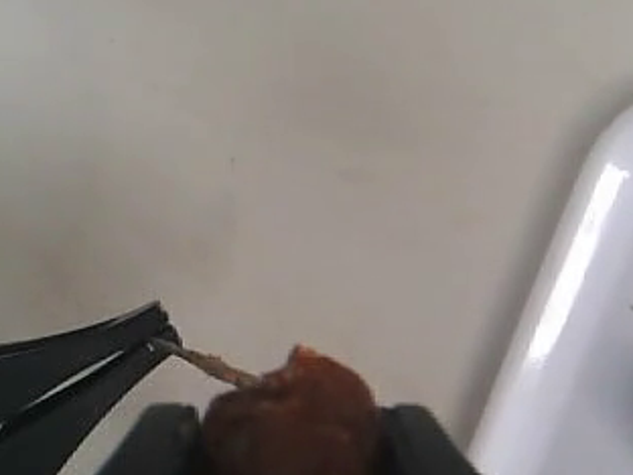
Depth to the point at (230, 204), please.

465 mm

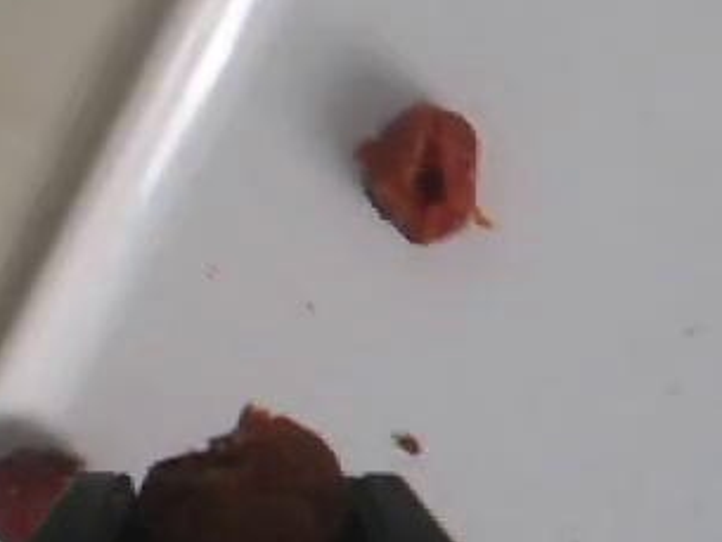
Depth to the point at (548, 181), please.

238 mm

